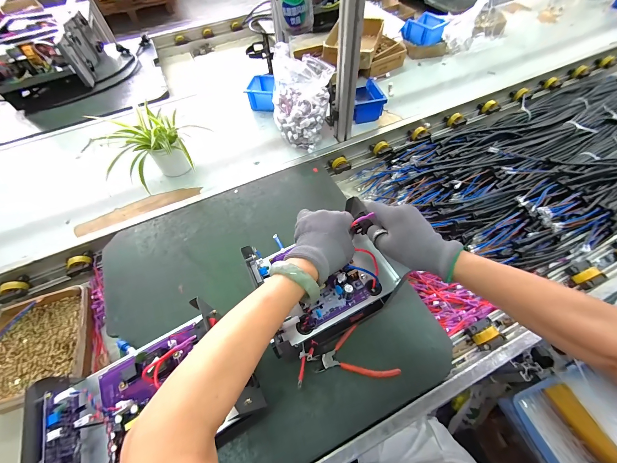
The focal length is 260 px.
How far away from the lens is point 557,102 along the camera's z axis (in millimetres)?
937

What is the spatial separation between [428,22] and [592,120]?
2.208ft

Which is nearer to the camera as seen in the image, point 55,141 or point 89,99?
point 55,141

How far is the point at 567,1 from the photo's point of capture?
1.229 m

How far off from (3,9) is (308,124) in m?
1.981

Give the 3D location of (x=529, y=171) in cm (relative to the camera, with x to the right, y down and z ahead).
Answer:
(63.3, -17.2, 74.6)

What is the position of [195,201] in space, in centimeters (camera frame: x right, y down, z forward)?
(-30.9, -8.1, 71.3)

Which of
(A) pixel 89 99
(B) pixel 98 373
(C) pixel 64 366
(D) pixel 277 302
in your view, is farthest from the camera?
(A) pixel 89 99

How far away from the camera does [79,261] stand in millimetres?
635

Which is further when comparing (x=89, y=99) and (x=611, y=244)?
(x=89, y=99)

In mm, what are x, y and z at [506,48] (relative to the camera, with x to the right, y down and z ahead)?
(814, -751, 1068)

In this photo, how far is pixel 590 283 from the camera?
55.6cm

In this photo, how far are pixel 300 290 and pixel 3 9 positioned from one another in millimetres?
2311

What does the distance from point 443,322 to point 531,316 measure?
0.274m

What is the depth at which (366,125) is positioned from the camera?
0.826 m

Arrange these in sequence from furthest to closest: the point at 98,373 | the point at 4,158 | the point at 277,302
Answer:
1. the point at 4,158
2. the point at 98,373
3. the point at 277,302

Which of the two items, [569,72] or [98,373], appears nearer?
[98,373]

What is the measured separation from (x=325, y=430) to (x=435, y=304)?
1.125 feet

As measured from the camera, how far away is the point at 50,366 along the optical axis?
541 mm

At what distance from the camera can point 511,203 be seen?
69.6cm

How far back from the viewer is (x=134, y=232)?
644 millimetres

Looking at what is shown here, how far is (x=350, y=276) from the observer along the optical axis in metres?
0.388

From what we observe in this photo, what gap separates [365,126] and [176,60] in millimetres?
1068
